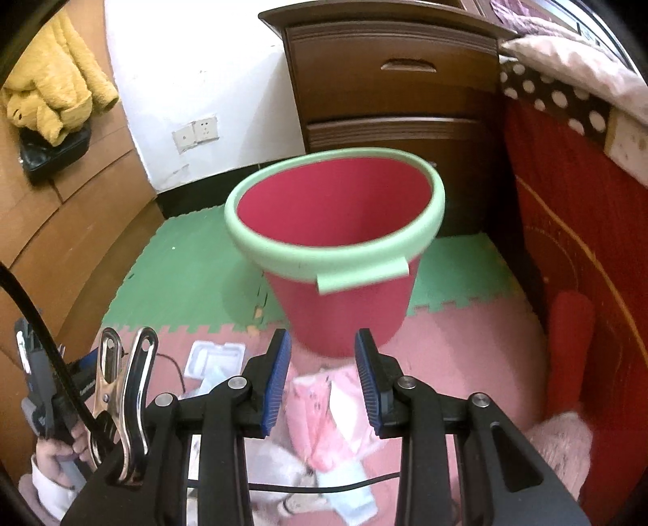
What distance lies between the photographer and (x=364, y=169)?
35.0 cm

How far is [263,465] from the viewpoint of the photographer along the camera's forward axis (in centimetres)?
22.5

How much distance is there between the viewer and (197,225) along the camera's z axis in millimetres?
782

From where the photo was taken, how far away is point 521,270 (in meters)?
0.40

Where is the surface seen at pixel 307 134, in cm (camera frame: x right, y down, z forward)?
(-2.8, -23.7, 39.1)

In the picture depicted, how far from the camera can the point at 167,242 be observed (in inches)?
29.14

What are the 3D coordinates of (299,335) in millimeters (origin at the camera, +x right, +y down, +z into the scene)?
(-36, 100, 371)

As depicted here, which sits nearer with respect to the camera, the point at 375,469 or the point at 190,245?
the point at 375,469

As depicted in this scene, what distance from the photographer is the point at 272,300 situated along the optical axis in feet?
1.62

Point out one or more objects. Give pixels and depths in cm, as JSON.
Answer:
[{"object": "pink wrapper", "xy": [328, 413], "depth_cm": 24.0}, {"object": "dresser", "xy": [397, 89], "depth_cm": 32.7}]

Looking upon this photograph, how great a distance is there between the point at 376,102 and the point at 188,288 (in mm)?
578

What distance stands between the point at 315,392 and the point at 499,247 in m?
0.52

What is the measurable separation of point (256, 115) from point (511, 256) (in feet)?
2.64

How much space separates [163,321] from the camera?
0.49 m

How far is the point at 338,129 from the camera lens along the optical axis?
0.38m

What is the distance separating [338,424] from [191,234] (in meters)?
0.74

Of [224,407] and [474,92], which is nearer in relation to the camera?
[224,407]

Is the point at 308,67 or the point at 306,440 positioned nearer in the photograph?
the point at 306,440
